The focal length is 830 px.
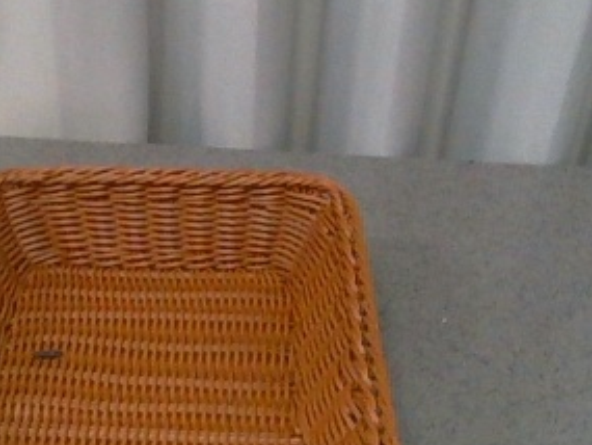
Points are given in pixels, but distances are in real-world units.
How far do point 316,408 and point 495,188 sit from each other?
32.4cm

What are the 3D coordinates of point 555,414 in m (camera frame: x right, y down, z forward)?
(0.140, 0.104, 0.481)

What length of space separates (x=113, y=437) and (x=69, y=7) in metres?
0.352

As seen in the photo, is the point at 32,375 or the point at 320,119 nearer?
the point at 32,375

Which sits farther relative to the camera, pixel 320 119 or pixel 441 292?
pixel 320 119

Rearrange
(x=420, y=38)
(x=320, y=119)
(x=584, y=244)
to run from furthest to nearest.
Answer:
(x=320, y=119)
(x=420, y=38)
(x=584, y=244)

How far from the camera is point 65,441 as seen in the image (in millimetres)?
413

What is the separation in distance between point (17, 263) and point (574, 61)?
0.449 metres

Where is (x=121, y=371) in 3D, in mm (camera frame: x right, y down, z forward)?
(-97, 82, 456)

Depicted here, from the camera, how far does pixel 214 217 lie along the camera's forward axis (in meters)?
0.531

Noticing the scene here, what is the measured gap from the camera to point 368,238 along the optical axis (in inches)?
23.96

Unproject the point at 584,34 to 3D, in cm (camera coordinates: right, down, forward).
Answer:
(22.0, -14.5, 65.5)

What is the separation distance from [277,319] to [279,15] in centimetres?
27.1

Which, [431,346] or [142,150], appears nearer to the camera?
[431,346]

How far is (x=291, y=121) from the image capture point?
72.7cm

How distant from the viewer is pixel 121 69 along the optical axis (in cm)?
66.6

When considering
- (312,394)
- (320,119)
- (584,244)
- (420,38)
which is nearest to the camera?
(312,394)

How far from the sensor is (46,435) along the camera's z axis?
41.4cm

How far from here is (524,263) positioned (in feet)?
1.963

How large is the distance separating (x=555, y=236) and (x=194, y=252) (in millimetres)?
272

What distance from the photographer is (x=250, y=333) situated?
1.605 ft

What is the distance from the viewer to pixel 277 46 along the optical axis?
671 mm

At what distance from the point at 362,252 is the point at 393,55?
0.248 m
